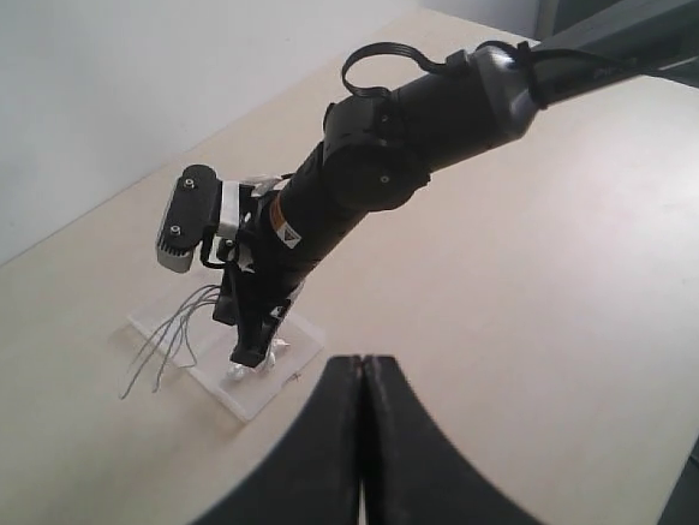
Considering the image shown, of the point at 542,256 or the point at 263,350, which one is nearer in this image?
the point at 263,350

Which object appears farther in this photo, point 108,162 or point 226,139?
point 226,139

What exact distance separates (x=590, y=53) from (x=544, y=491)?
349 millimetres

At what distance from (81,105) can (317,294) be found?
0.35m

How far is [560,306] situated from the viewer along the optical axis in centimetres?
61.6

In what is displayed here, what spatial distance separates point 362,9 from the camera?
0.98 metres

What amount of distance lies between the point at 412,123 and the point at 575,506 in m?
0.34

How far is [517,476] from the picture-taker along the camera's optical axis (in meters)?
0.50

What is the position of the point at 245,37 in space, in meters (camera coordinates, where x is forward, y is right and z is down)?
(0.822, -0.145, -0.314)

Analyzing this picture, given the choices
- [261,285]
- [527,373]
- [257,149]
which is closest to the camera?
[261,285]

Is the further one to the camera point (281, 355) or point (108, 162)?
point (108, 162)

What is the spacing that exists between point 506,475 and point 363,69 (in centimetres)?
69.0

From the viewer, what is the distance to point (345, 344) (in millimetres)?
602

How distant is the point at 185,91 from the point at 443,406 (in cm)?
53.0

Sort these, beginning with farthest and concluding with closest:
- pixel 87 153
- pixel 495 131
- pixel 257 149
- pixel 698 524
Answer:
pixel 698 524 → pixel 257 149 → pixel 87 153 → pixel 495 131

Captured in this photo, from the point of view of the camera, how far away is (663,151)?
773 millimetres

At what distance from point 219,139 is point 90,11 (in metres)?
0.25

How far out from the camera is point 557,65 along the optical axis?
1.069 ft

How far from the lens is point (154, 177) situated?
804mm

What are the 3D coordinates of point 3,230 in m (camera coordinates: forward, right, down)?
(0.689, -0.396, -0.038)

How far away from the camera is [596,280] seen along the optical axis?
0.64 metres

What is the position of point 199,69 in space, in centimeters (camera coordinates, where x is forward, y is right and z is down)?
(78.9, -20.0, -25.9)

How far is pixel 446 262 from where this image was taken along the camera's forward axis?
0.67 meters
